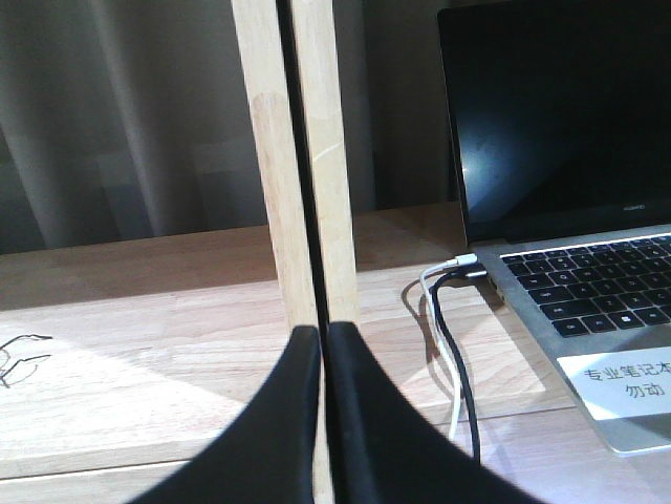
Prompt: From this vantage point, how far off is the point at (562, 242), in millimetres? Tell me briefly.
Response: Measured from the camera, the point at (562, 242) is 450 millimetres away.

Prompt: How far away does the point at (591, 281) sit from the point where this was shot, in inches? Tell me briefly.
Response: The point at (591, 281) has a depth from the camera of 15.7 inches.

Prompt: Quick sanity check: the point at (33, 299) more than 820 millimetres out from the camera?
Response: no

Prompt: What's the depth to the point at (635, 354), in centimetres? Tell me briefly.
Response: From the viewpoint of this photo, the point at (635, 354) is 32.5 centimetres away.

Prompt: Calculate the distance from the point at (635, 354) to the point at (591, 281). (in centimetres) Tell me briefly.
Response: As the crow flies, the point at (635, 354) to the point at (591, 281) is 8.2 centimetres.

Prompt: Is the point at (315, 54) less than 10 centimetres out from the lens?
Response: no

